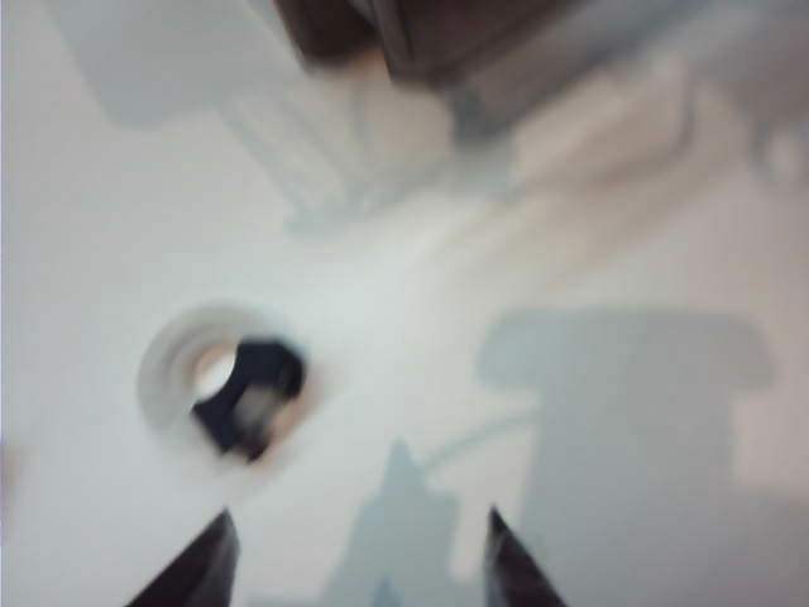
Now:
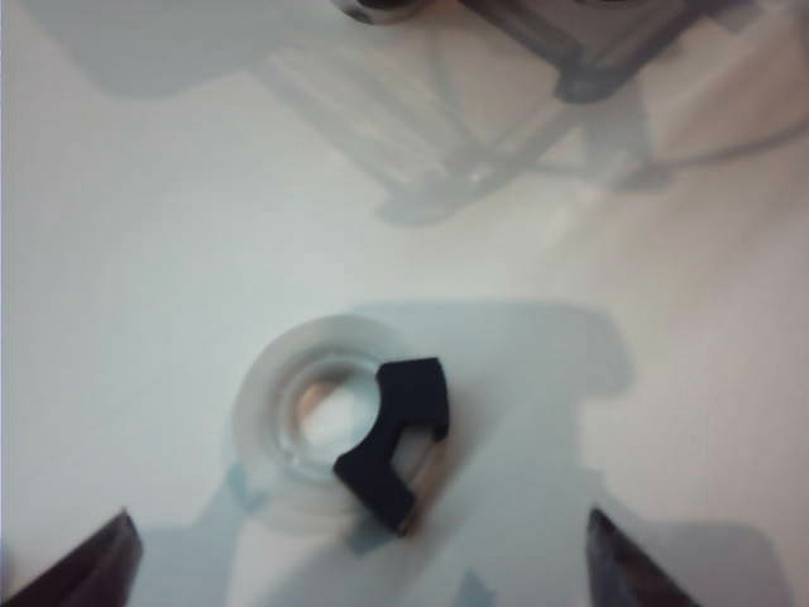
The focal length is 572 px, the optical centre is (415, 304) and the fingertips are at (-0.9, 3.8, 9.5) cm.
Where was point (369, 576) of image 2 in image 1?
[220, 488]
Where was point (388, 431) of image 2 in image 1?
[238, 385]
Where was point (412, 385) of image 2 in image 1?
[261, 353]
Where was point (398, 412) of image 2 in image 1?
[246, 372]
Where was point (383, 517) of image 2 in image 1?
[223, 445]
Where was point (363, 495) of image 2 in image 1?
[212, 429]
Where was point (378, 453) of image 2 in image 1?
[225, 399]
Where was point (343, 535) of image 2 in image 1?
[207, 458]
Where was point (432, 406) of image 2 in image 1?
[272, 369]
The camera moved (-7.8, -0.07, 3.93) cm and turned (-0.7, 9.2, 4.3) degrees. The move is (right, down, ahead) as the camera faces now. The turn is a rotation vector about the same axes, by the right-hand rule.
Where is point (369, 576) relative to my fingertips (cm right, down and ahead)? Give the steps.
Match in image 1: (220, 488)
Lens distortion: small
Without the rotation = (220, 488) rotated by (0.7, -9.2, -4.3) degrees = (127, 511)
Disparity in x = 127 - 369 = -242 px
Pixels from centre = 127 - 415 = -288 px
Depth = (focal length × move right - pixels from centre × move ahead) / disparity = (572 × (-7.8) - (-288) × 3.93) / (-242) = (-4461.6 - (-1131.84)) / (-242) = -3329.76 / (-242) = 13.8 cm
Right of the camera = (x - centre x) × depth / focal length = (369 - 415) × 13.8 / 572 = -1.1 cm
Down from the camera = (y - centre y) × depth / focal length = (576 - 304) × 13.8 / 572 = 6.6 cm
Offset = (right, down, depth) - fingertips = (-1.1, 6.6, 13.8) - (-0.9, 3.8, 9.5) = (-0.2, 2.8, 4.3) cm
Between the fingers? no
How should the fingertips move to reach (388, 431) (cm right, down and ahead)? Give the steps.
Match in image 1: (238, 385)
Lens distortion: small
Without the rotation = (238, 385) rotated by (0.7, -9.2, -4.3) degrees = (139, 400)
Disparity in x = 139 - 388 = -249 px
Pixels from centre = 139 - 415 = -276 px
Depth = (focal length × move right - pixels from centre × move ahead) / disparity = (572 × (-7.8) - (-276) × 3.93) / (-249) = (-4461.6 - (-1084.68)) / (-249) = -3376.92 / (-249) = 13.6 cm
Right of the camera = (x - centre x) × depth / focal length = (388 - 415) × 13.6 / 572 = -0.6 cm
Down from the camera = (y - centre y) × depth / focal length = (431 - 304) × 13.6 / 572 = 3.0 cm
Offset = (right, down, depth) - fingertips = (-0.6, 3.0, 13.6) - (-0.9, 3.8, 9.5) = (0.3, -0.8, 4.1) cm
Between the fingers? no
